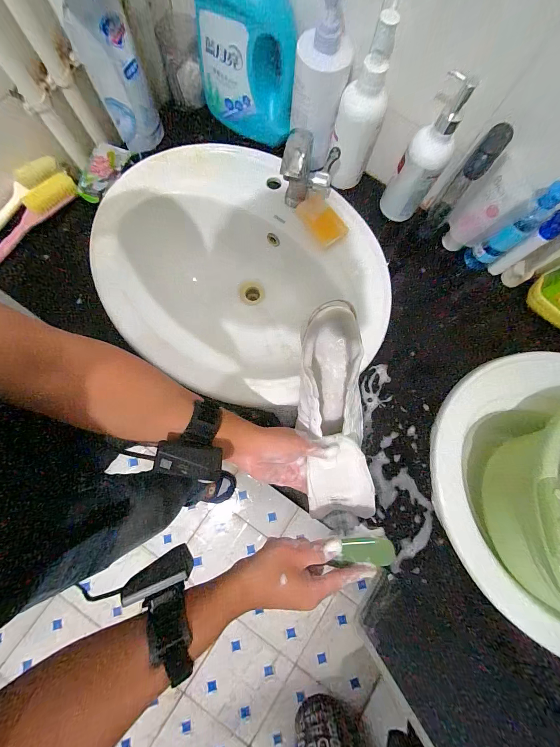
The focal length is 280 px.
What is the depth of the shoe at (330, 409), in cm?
39.2
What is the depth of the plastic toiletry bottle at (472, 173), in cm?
43.4
